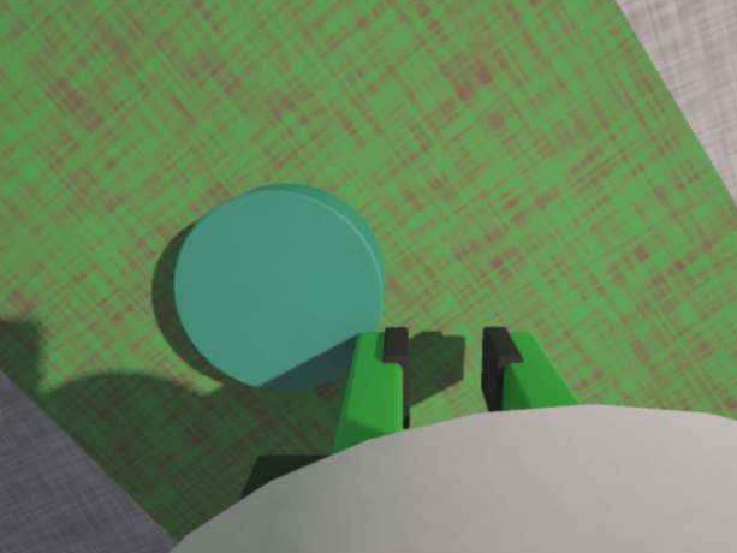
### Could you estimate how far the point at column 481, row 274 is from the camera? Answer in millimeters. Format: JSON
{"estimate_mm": 158}

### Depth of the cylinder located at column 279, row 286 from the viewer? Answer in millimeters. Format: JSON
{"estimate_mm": 141}

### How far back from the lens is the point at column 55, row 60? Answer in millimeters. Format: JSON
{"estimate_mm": 148}

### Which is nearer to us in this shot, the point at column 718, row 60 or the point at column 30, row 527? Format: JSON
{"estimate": "point at column 718, row 60"}

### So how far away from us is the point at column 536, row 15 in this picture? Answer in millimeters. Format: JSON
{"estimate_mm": 138}

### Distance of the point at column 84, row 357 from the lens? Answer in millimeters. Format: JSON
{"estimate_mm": 173}

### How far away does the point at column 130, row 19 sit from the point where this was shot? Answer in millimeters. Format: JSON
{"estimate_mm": 144}

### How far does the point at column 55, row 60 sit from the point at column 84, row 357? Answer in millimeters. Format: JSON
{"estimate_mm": 89}

